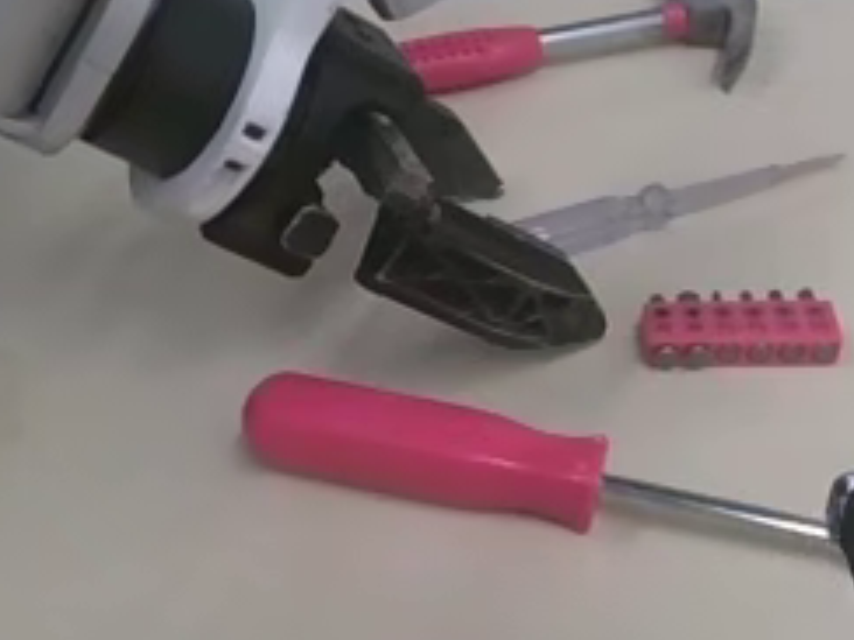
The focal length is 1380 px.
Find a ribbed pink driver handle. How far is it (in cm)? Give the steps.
Location: (320, 428)
Opposite edges: (248, 412), (600, 487)
Size in the image = √((600 − 248)² + (487 − 412)²) = 360 px
Physical size ≈ 8.5 cm
Distance = focal length × physical size / size in the image = 1380 × 8.5 / 360 = 32.6 cm
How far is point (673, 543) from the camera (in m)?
0.313
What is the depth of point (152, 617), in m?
0.310
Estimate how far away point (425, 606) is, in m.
0.306
